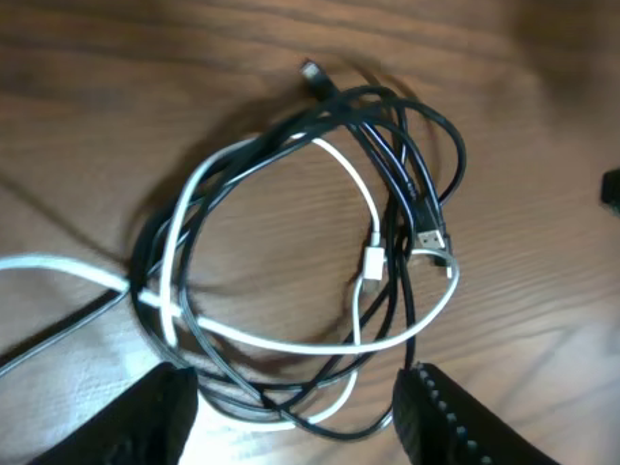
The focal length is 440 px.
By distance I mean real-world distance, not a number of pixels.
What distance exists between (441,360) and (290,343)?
0.119 m

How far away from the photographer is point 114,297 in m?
0.181

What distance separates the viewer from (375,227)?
238 millimetres

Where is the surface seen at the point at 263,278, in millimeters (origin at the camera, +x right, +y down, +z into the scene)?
(-23, 22, 214)

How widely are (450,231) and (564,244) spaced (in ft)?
0.380

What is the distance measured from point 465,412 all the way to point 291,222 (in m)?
0.154

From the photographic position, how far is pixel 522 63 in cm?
28.3

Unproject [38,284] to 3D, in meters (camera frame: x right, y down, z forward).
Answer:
(-0.106, 0.020, 0.168)

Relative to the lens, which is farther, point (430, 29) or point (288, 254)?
point (430, 29)

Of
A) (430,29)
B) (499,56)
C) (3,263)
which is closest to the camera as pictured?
(3,263)

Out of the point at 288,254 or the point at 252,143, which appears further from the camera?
the point at 288,254

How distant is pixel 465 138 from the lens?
267mm

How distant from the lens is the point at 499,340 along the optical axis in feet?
0.997

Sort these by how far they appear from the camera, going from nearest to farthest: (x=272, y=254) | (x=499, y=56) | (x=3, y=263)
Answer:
(x=3, y=263), (x=272, y=254), (x=499, y=56)

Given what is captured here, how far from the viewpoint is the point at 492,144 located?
0.278 m

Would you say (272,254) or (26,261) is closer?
(26,261)

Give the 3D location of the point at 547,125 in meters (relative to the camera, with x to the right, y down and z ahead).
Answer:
(0.160, -0.072, 0.302)

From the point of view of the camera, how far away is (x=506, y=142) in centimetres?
28.4

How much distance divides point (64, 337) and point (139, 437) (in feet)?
0.409

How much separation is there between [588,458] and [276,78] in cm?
40.1

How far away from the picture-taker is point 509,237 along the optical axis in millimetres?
296

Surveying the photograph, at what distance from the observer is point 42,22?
0.159m

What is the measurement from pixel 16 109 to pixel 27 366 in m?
0.099
